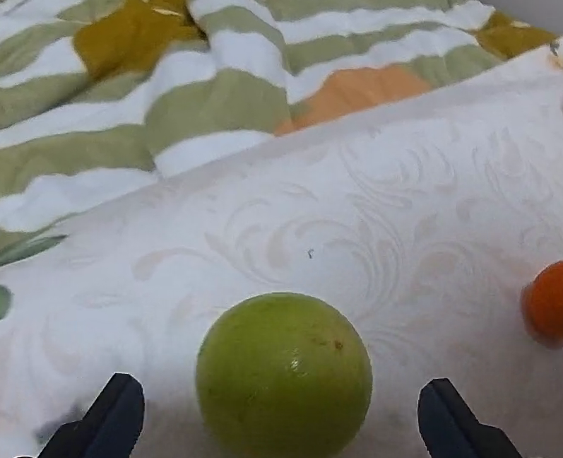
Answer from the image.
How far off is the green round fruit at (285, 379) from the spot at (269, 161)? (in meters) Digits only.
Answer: 0.127
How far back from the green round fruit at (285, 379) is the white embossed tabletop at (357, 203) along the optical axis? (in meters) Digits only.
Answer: 0.094
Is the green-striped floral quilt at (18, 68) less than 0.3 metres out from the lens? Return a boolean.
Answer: false
